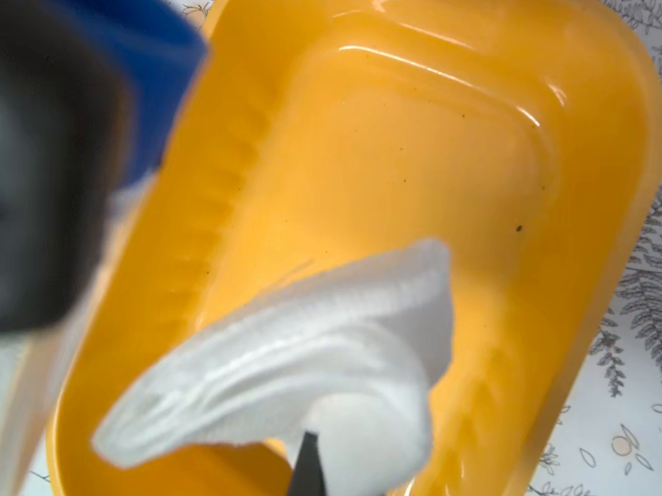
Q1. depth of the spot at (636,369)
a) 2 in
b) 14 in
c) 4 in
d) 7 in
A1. d)

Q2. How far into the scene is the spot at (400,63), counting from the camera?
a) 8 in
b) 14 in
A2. a)

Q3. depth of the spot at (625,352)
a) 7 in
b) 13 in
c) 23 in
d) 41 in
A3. a)

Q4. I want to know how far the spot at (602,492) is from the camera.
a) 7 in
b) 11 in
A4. a)

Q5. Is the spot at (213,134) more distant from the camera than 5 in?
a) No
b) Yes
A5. b)

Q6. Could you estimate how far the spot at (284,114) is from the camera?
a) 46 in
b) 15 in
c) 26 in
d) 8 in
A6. d)

